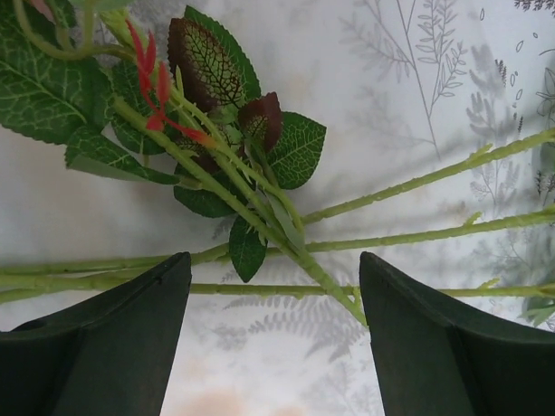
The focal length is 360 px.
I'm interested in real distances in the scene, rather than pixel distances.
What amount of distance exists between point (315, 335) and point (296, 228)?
91 mm

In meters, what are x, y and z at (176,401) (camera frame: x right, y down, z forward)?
(-0.059, 0.114, 0.205)

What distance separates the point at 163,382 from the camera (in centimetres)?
11.3

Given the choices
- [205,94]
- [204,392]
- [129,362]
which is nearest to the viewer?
[129,362]

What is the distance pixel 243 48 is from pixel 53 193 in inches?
3.85

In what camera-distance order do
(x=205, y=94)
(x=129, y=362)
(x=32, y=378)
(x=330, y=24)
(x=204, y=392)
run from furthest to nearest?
(x=204, y=392) > (x=330, y=24) > (x=205, y=94) > (x=129, y=362) > (x=32, y=378)

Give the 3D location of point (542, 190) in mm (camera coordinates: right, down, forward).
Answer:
(167, -11, 222)

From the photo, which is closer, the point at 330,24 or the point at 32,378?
the point at 32,378

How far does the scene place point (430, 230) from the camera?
0.685 feet

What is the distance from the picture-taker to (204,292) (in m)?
0.182

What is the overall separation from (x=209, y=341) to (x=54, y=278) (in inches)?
3.33

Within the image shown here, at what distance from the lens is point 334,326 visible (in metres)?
0.217

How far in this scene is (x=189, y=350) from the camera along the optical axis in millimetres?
193

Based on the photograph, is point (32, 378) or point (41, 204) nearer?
point (32, 378)

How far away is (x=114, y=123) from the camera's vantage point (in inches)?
4.64

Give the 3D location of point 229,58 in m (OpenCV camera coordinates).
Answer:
(-0.017, -0.053, 0.125)

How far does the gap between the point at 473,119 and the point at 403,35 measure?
0.207 feet

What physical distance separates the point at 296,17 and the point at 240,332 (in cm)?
16.0

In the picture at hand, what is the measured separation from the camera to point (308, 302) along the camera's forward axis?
0.669ft

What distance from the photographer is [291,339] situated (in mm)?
211

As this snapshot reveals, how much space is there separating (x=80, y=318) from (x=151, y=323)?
0.091 feet

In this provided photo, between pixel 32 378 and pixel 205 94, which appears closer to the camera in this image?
pixel 32 378

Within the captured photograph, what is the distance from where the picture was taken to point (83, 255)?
0.517 feet
